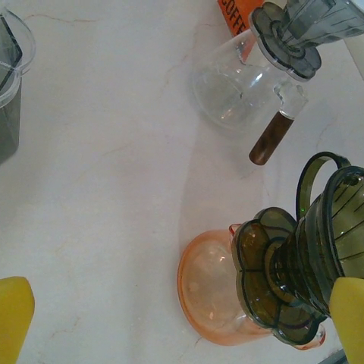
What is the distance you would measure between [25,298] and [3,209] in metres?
0.161

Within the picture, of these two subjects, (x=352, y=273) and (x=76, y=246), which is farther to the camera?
(x=76, y=246)

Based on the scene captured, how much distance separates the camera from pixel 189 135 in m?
0.349

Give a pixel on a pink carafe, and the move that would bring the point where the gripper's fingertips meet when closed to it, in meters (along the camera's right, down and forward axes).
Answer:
[211,292], offset (0.028, 0.069, 0.188)

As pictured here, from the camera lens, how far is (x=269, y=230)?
0.224 m

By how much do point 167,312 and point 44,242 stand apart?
0.392 ft

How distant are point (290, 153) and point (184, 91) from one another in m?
0.183

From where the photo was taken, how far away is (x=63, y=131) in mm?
273

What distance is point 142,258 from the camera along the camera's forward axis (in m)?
0.266

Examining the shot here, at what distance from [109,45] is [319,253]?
1.021ft

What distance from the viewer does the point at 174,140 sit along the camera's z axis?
0.336 metres

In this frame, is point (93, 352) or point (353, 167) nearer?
point (353, 167)

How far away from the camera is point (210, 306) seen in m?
0.275

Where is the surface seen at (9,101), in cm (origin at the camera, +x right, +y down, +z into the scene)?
(-9.7, -4.6, 16.5)

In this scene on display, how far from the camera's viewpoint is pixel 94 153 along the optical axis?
28.0cm

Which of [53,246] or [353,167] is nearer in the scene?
[353,167]

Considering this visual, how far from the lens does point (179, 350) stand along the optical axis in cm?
25.2

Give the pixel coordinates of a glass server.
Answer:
[237,87]

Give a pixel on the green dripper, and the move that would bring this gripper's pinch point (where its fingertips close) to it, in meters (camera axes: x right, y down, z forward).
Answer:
(347,242), offset (0.116, 0.008, 0.116)

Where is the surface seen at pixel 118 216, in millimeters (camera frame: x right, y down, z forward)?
(-57, 31, 269)
